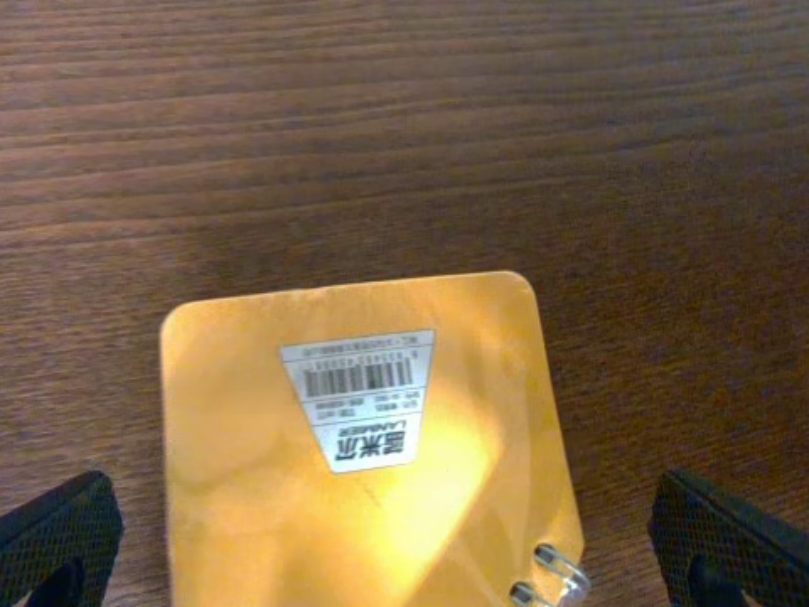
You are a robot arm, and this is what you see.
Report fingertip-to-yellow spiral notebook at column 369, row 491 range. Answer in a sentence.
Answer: The yellow spiral notebook is located 1.1 centimetres from the end effector's fingertips.
